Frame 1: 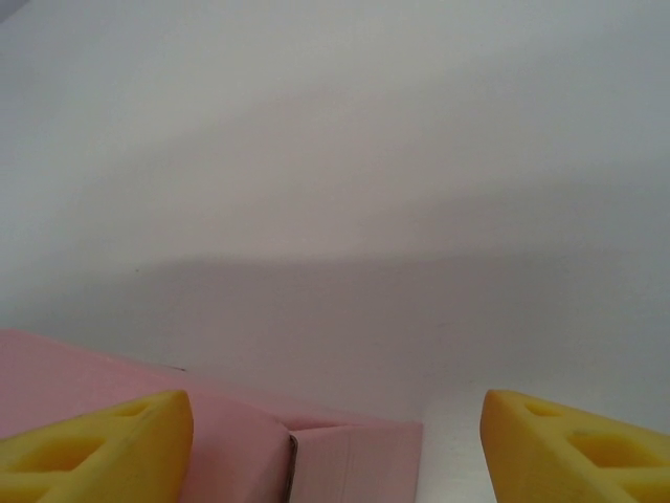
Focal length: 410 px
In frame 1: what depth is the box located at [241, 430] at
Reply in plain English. The box located at [241, 430] has a depth from the camera of 98 millimeters.
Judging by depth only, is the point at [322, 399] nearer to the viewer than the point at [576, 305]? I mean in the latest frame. No.
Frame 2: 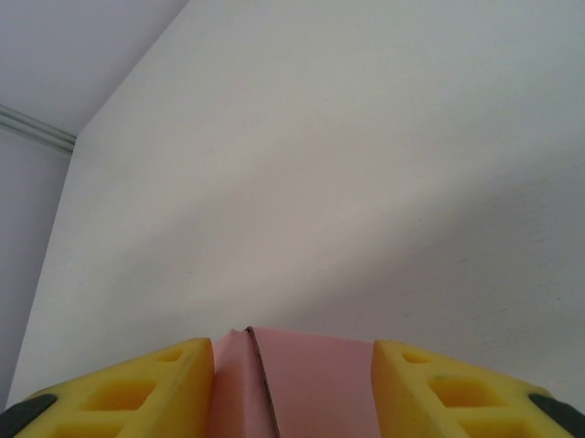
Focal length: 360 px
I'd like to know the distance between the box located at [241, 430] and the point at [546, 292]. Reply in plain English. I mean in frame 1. The box located at [241, 430] and the point at [546, 292] sit about 130 millimeters from each other.
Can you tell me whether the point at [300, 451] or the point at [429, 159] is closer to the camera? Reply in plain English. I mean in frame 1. Measured from the camera, the closer of the point at [300, 451] and the point at [429, 159] is the point at [300, 451].
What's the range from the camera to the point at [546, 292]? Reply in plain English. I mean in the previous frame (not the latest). The depth of the point at [546, 292] is 165 millimeters.
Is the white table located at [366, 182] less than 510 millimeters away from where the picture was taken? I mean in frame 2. Yes.
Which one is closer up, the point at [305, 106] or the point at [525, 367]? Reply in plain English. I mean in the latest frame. Of the point at [305, 106] and the point at [525, 367], the camera is closer to the point at [525, 367].
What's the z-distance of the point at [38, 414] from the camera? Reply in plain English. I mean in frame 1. The point at [38, 414] lies at roughly 129 millimeters from the camera.
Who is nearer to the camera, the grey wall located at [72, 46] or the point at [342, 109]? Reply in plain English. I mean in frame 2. Looking at the grey wall located at [72, 46] and the point at [342, 109], the camera sits closer to the point at [342, 109].
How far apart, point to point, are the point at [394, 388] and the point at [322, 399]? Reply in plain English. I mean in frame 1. The distance separating the point at [394, 388] and the point at [322, 399] is roughly 37 millimeters.
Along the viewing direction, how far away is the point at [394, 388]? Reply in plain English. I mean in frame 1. The depth of the point at [394, 388] is 183 millimeters.
